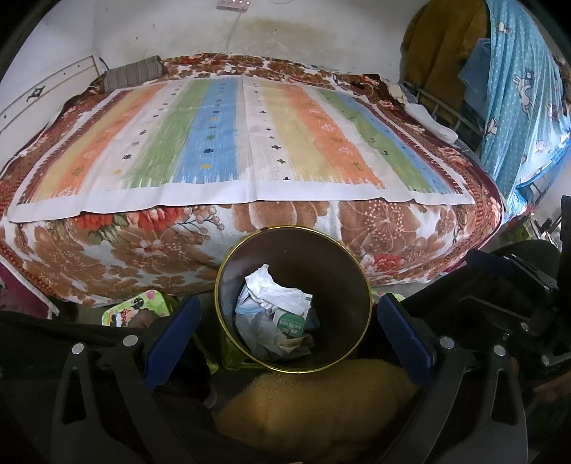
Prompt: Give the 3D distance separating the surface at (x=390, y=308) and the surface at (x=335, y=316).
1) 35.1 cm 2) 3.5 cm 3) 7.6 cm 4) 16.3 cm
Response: 1) 35.1 cm

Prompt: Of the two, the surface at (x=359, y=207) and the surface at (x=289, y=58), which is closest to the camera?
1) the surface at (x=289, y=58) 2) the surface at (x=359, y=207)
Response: 2) the surface at (x=359, y=207)

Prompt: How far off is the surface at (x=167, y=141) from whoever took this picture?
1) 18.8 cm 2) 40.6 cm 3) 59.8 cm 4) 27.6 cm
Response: 2) 40.6 cm

